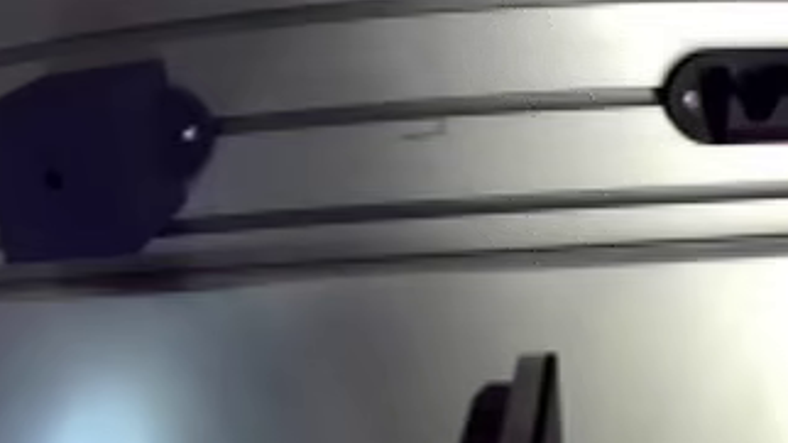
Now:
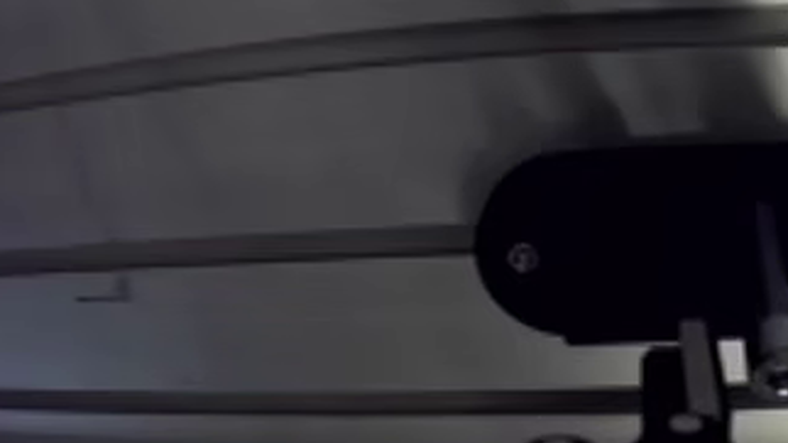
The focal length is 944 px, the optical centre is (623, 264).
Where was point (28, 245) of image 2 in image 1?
[374, 102]
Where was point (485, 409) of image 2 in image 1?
[650, 202]
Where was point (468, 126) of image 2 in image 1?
[664, 34]
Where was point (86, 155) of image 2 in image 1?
[435, 44]
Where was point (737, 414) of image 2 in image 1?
out of view
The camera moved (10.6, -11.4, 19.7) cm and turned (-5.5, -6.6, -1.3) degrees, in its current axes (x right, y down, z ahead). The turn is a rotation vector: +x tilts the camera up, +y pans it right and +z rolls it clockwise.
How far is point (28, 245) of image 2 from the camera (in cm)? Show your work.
Match in image 1: (374, 102)
Lens distortion: too large to triangulate
Estimated depth ≈ 23.1 cm
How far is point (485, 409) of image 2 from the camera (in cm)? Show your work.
Match in image 1: (650, 202)
Lens distortion: small
With the camera's turn undone = (650, 202) rotated by (5.5, 6.6, 1.3) degrees = (763, 111)
Shift in y = 111 − 409 = -298 px
Pixels from centre = 111 − 264 = -153 px
Depth = (focal length × move down − pixels from centre × move ahead) ÷ shift = (944 × (-11.4) − (-153) × 19.7) ÷ (-298) = (-10761.6 − (-3014.1)) ÷ (-298) = -7747.5 ÷ (-298) = 26.0 cm
